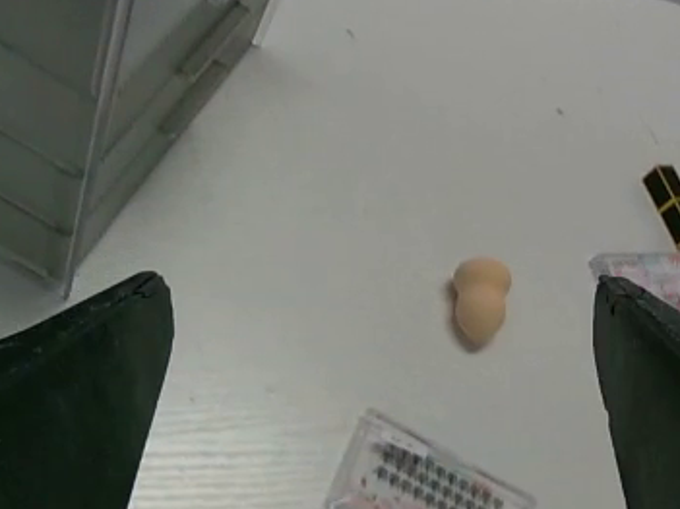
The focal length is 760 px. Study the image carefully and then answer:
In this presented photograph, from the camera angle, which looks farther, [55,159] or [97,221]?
[97,221]

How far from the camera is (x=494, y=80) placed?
0.659 m

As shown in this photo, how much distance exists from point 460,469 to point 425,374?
0.199 feet

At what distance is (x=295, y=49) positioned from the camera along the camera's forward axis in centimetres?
58.4

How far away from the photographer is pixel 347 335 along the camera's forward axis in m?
0.474

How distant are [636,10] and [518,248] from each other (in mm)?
429

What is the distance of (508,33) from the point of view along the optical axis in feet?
2.304

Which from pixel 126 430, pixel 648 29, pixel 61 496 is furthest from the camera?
pixel 648 29

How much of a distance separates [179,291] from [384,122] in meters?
0.219

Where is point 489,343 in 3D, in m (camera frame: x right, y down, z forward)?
(0.101, 0.060, 0.511)

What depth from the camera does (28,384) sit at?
100 millimetres

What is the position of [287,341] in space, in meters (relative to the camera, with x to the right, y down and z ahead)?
(-0.030, 0.051, 0.458)

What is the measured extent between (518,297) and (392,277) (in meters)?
0.099

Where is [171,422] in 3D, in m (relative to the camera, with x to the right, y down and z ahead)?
(-0.087, 0.087, 0.411)

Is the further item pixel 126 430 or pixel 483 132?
pixel 483 132

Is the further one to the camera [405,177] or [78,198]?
[405,177]

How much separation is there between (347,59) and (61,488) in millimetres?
528

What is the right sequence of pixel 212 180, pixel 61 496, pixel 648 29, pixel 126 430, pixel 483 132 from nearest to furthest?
pixel 61 496 → pixel 126 430 → pixel 212 180 → pixel 483 132 → pixel 648 29

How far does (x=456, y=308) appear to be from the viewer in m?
0.511

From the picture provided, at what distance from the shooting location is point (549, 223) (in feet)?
1.941

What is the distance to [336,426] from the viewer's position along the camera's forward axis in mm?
441

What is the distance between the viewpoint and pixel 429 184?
1.853ft

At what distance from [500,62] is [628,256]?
0.212m
